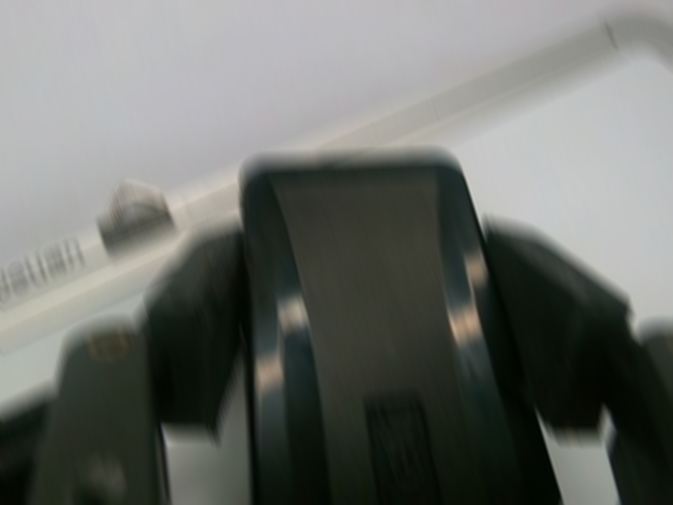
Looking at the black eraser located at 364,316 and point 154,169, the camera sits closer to the black eraser located at 364,316.
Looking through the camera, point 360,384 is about 7 centimetres away.
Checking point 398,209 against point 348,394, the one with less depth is point 348,394.
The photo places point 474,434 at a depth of 7 centimetres.
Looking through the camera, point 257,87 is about 16 centimetres away.
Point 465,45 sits 18 centimetres from the camera.
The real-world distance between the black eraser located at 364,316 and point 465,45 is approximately 14 centimetres.
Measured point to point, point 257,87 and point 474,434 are 13 centimetres apart.
